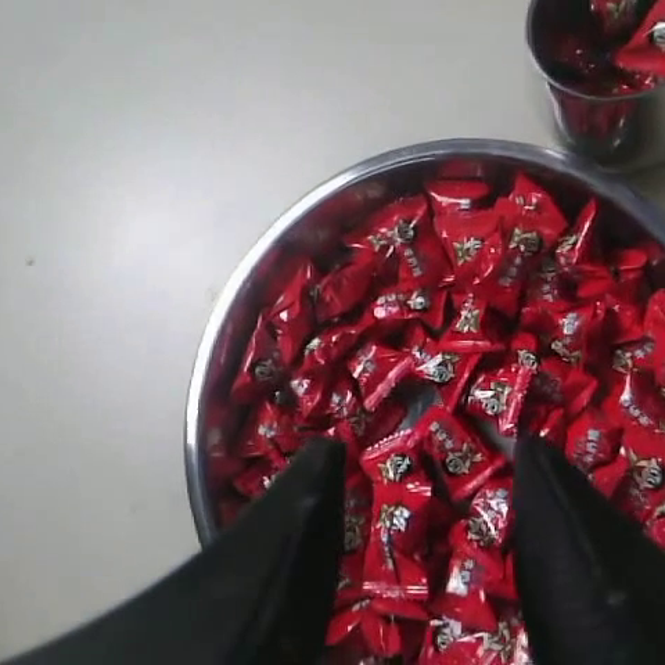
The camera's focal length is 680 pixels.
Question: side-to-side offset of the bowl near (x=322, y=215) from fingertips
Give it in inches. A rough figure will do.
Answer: left: 2

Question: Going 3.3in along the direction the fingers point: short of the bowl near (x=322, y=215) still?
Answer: yes

